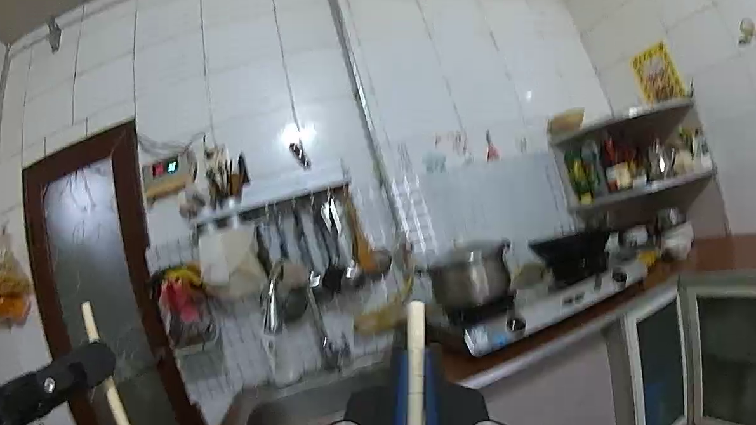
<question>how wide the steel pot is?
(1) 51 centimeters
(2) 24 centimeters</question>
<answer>2</answer>
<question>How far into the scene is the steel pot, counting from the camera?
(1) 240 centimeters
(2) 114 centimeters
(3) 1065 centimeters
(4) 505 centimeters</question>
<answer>2</answer>
